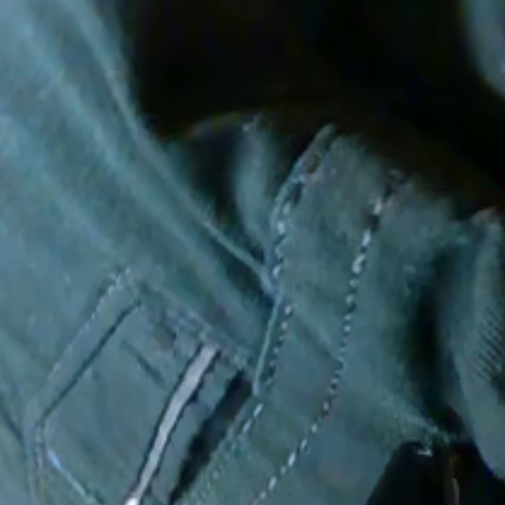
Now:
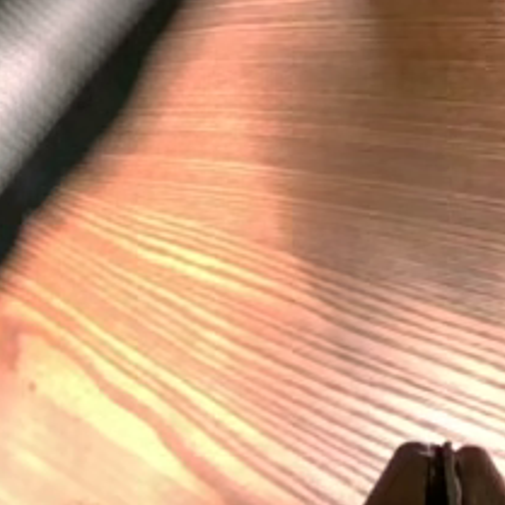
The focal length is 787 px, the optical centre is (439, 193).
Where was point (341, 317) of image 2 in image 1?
out of view
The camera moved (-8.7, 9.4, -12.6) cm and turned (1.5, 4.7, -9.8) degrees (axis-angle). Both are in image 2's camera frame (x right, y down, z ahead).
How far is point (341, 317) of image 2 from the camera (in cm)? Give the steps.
Same point in image 1: out of view, so can't triangulate
Depth by eye ≈ 33.6 cm
